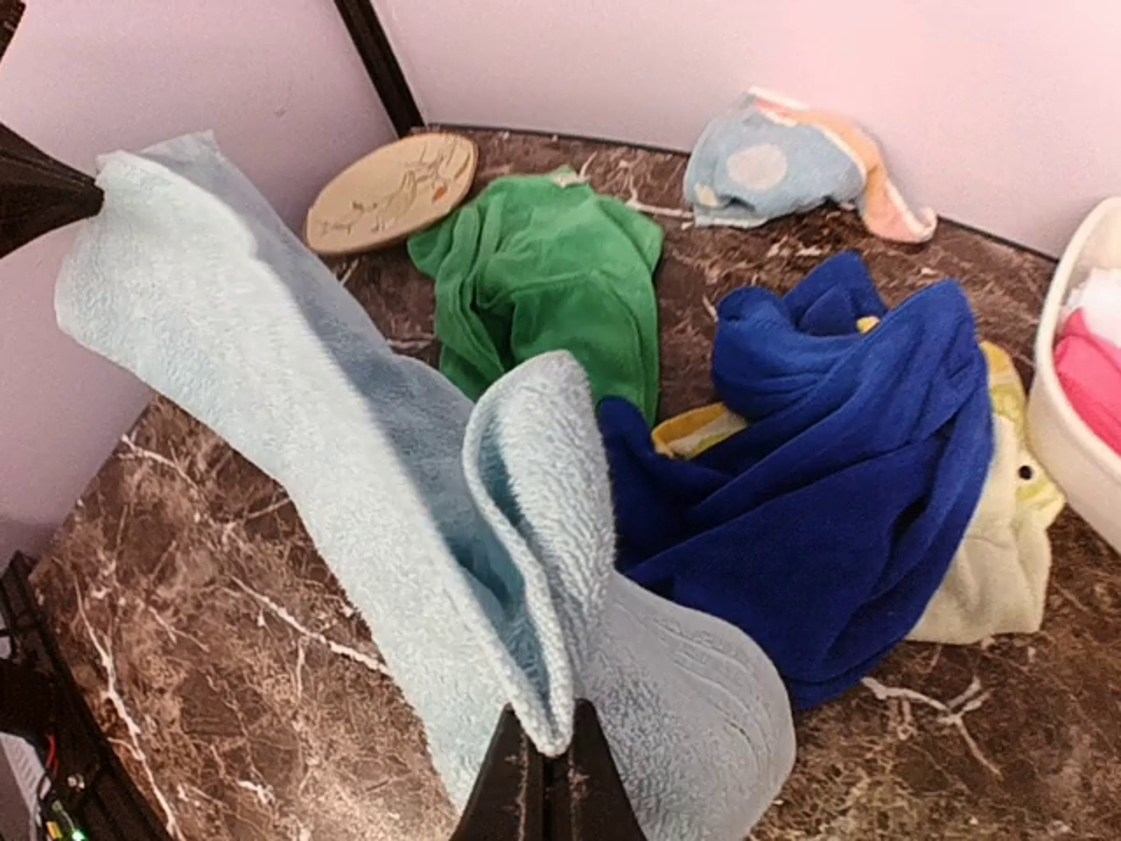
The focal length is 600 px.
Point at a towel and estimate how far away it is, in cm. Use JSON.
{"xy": [543, 263], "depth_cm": 44.1}
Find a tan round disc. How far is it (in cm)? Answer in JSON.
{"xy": [407, 184], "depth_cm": 59.3}
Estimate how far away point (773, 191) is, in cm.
38.2
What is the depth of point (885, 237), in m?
0.413
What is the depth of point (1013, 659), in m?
0.238
